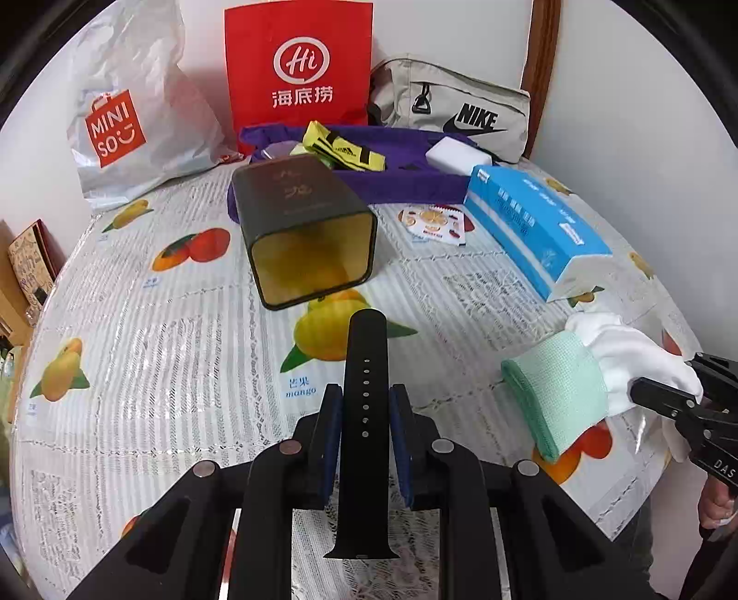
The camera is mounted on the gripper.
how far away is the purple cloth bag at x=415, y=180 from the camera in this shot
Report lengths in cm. 26.7cm.
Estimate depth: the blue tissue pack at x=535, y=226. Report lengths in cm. 19.9cm.
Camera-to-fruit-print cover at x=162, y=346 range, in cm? 16.0cm.
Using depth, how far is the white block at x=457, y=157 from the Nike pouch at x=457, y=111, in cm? 16.9cm.
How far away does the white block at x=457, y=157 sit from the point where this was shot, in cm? 31.4cm.
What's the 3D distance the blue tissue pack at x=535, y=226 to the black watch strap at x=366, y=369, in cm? 18.9cm.
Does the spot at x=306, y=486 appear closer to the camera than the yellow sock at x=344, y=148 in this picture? Yes.
